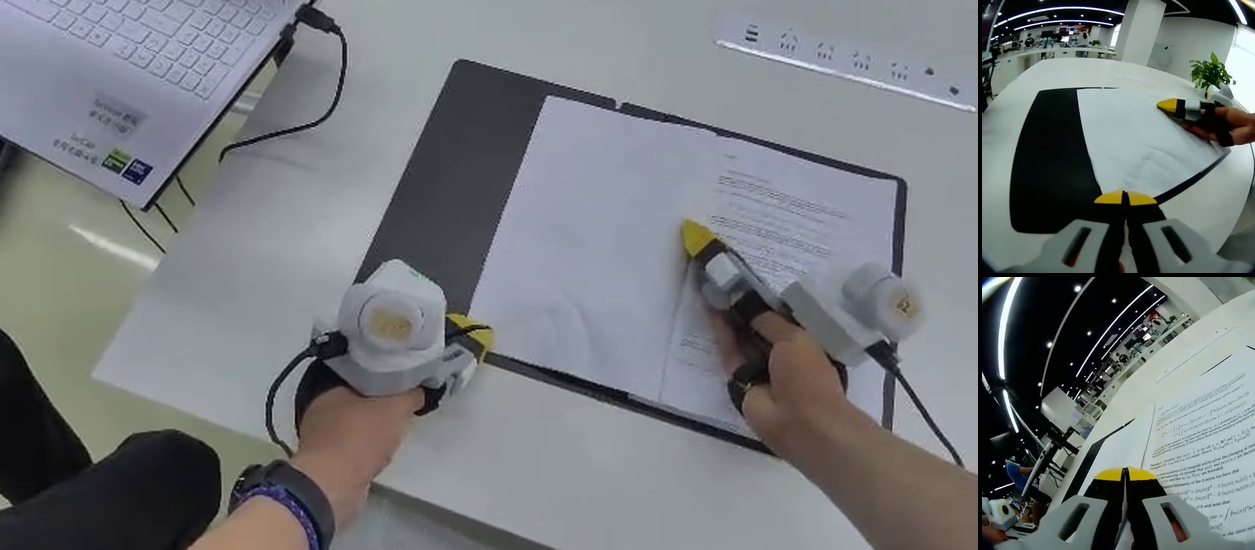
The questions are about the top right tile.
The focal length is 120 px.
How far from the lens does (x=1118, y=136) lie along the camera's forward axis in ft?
0.61

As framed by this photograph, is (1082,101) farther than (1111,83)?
No

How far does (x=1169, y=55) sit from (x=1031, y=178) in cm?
346.8

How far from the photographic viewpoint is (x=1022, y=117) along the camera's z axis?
0.17 m

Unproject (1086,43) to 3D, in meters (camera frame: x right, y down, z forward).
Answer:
(-1.158, -3.270, 3.181)

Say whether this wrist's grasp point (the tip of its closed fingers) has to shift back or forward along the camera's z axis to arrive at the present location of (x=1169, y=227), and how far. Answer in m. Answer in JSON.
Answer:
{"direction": "back", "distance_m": 0.063}

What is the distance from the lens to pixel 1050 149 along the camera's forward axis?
144 millimetres

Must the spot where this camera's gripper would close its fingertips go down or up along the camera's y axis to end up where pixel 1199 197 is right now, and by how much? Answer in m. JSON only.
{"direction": "down", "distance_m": 0.031}

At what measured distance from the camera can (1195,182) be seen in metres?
0.15

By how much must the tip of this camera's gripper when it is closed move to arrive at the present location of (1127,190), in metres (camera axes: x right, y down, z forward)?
(0.001, 0.002, 0.008)

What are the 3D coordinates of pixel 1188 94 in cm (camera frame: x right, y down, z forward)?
(40.0, -24.6, 57.6)

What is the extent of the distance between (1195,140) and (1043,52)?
102.92 inches

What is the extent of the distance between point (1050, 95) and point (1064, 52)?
2083 mm

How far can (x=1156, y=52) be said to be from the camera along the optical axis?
2.74 metres

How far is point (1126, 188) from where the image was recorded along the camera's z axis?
125 mm

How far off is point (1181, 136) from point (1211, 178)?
0.339 feet

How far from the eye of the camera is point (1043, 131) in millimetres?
164

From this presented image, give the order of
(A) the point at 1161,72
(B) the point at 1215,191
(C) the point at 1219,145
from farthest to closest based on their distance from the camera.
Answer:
(A) the point at 1161,72 → (C) the point at 1219,145 → (B) the point at 1215,191

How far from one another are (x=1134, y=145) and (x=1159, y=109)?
0.15 m

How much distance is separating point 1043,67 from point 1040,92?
38.3cm

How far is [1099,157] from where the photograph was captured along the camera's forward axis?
5.93 inches

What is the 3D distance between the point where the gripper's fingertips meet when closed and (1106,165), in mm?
43

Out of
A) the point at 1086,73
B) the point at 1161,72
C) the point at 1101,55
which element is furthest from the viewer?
the point at 1101,55

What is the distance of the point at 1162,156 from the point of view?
0.17 meters

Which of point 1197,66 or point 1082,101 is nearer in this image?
point 1082,101

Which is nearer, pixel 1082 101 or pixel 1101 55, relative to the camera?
pixel 1082 101

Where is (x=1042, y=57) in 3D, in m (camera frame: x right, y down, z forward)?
(-3.473, -3.522, 3.702)
